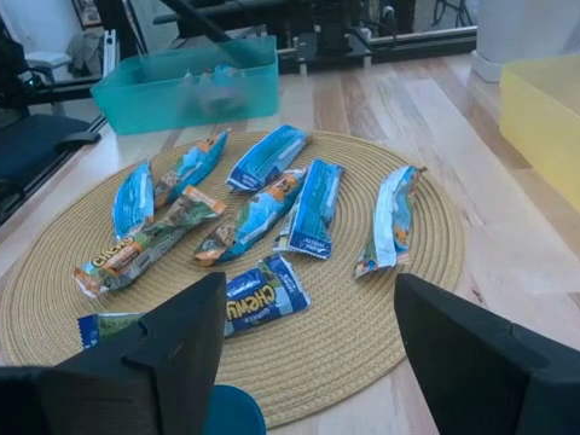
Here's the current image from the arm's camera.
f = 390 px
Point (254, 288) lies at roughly 9.4 in from the camera.
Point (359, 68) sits 26.0 in from the camera.
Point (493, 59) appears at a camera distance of 21.0 in.
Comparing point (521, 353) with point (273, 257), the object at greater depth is point (273, 257).
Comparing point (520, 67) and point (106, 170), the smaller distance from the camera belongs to point (520, 67).
